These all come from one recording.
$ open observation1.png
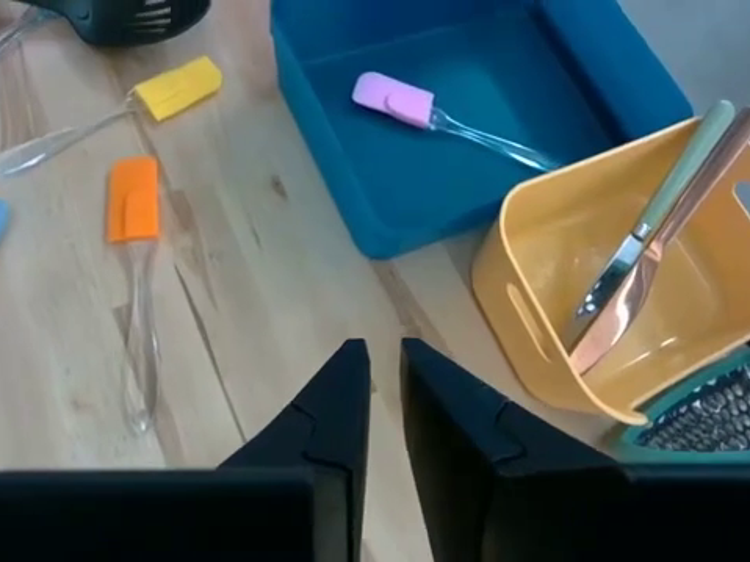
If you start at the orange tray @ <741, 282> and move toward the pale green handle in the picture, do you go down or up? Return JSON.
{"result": "up"}
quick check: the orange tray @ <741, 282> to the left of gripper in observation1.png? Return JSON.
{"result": false}
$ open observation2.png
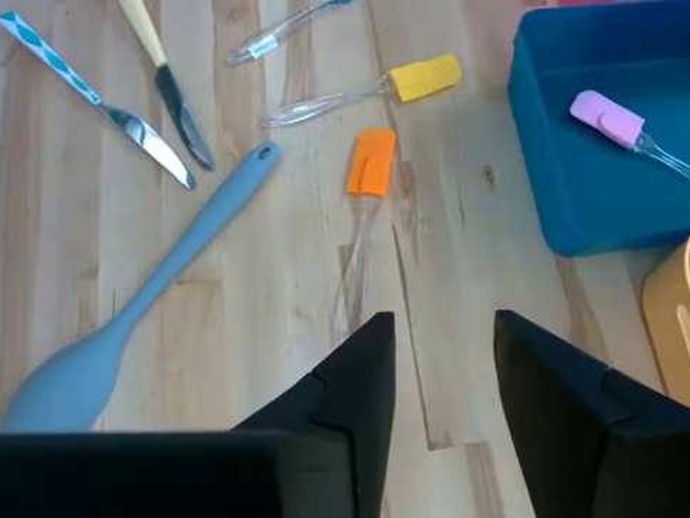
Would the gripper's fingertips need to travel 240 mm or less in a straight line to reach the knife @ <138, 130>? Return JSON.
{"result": false}
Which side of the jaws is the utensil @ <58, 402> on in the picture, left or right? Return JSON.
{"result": "left"}
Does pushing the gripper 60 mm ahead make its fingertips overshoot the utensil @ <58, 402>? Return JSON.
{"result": false}
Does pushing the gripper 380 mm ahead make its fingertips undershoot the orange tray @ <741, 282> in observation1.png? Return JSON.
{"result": false}
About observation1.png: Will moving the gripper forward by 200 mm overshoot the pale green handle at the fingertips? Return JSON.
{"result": false}
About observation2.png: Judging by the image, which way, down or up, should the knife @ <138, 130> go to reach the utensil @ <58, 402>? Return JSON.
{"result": "down"}
